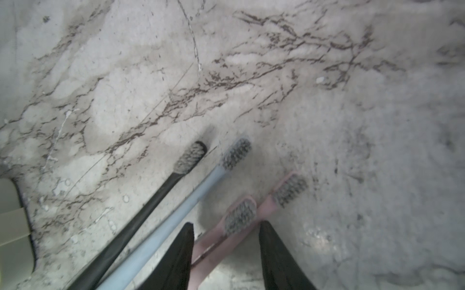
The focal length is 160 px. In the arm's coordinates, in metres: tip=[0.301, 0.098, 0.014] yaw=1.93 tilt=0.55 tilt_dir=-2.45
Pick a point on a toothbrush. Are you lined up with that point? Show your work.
Toothbrush: at (118, 280)
Spot straight below the gripper: (227, 232)
Error right in the image ≈ -0.076 m
Error up in the image ≈ -0.038 m
Image right, in the arm's axes = (cos(yaw), sin(yaw)) = (cos(1.93), sin(1.93)) = (-0.352, 0.936)
Image up, in the arm's axes = (-sin(yaw), cos(yaw)) = (-0.936, -0.352)
Move = error right · image right + error up · image up = -0.076 · (-0.352, 0.936) + (-0.038) · (-0.936, -0.352) = (0.062, -0.058) m
Target = tip + move = (0.301, 0.098) + (0.062, -0.058) = (0.363, 0.040) m
Distance to move = √(0.062² + (-0.058)²) = 0.085 m
Lined up (within 0.02 m)? 0.085 ≥ 0.02, so no
